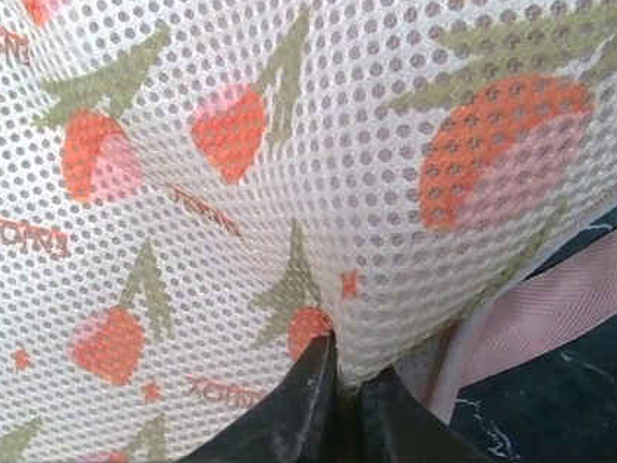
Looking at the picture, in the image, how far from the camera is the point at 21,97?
0.524ft

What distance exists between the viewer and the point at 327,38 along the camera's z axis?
0.110 metres

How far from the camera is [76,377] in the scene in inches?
7.01

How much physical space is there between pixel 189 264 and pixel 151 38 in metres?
0.054

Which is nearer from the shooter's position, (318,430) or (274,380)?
(318,430)

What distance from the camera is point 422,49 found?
3.93 inches

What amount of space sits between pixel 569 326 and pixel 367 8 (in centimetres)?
10.8

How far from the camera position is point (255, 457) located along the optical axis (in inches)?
3.02

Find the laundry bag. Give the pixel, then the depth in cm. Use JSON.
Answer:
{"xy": [186, 138], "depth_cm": 13.8}

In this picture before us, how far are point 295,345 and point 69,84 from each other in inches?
3.12

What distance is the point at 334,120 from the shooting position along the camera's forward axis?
0.110m

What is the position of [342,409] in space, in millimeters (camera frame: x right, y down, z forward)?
(7, 36, 125)

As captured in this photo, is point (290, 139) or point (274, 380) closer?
point (290, 139)

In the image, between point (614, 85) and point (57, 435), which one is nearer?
point (614, 85)

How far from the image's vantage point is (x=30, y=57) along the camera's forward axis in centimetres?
15.4

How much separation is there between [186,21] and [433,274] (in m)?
0.070

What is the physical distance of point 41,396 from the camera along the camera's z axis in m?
0.182

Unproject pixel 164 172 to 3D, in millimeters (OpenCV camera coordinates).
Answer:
(-33, -13, 149)
